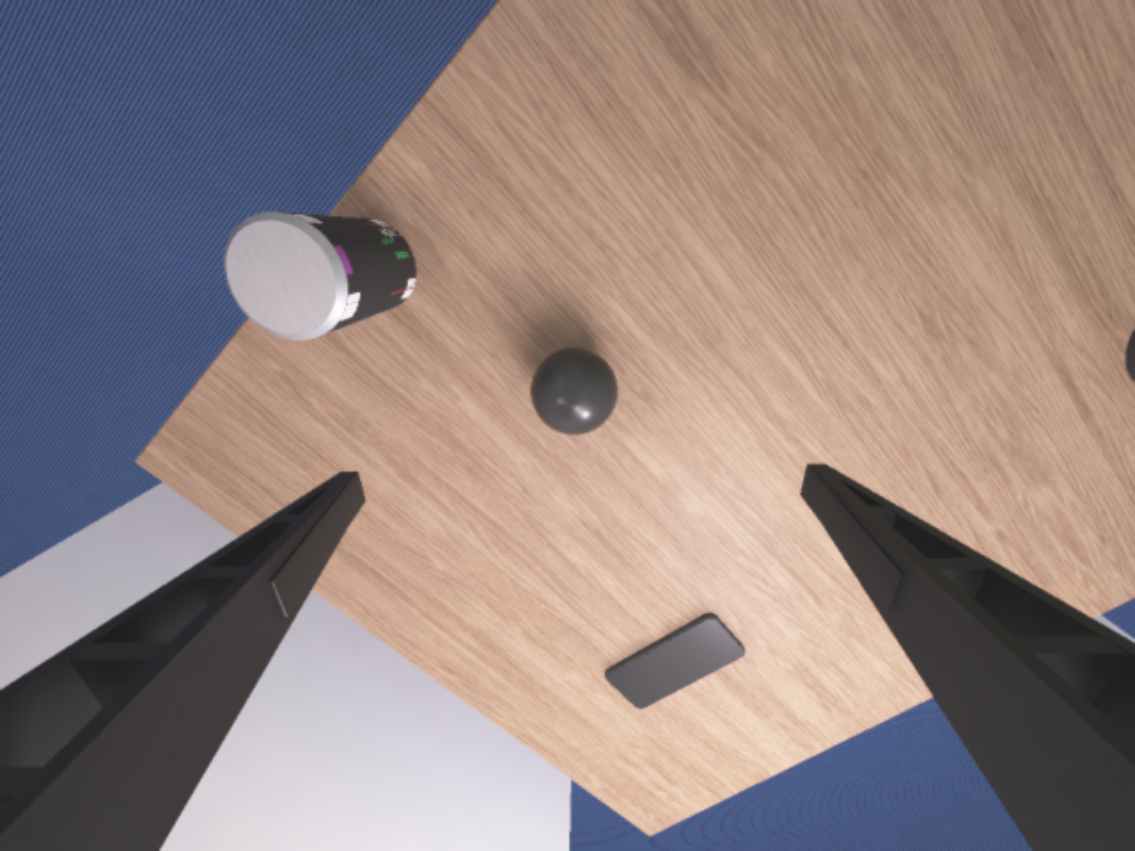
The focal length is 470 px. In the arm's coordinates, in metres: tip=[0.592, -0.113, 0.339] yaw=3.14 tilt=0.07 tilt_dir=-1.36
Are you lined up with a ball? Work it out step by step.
Ball: at (573, 390)
Spot straight below the gripper: (582, 307)
Error right in the picture ≈ -0.007 m
Error up in the picture ≈ -0.047 m
Picture right, in the arm's axes = (cos(yaw), sin(yaw)) = (cos(3.14), sin(3.14)) = (-1.000, 0.002)
Picture up, in the arm's axes = (-sin(yaw), cos(yaw)) = (-0.002, -1.000)
Move = error right × picture right + error up × picture up = -0.007 × (-1.000, 0.002) + (-0.047) × (-0.002, -1.000) = (0.007, 0.047) m
Target = tip + move = (0.592, -0.113) + (0.007, 0.047) = (0.599, -0.066) m
Length of the move = √(0.007² + 0.047²) = 0.048 m
Lined up (within 0.02 m)? 0.048 ≥ 0.02, so no
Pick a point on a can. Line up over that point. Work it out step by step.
Can: at (316, 272)
Spot straight below the gripper: (582, 307)
Error right in the picture ≈ -0.139 m
Error up in the picture ≈ 0.039 m
Picture right, in the arm's axes = (cos(yaw), sin(yaw)) = (cos(3.14), sin(3.14)) = (-1.000, 0.002)
Picture up, in the arm's axes = (-sin(yaw), cos(yaw)) = (-0.002, -1.000)
Move = error right × picture right + error up × picture up = -0.139 × (-1.000, 0.002) + 0.039 × (-0.002, -1.000) = (0.139, -0.039) m
Target = tip + move = (0.592, -0.113) + (0.139, -0.039) = (0.731, -0.152) m
Length of the move = √(0.139² + (-0.039)²) = 0.144 m
Lined up already (within 0.02 m)? 0.144 ≥ 0.02, so no
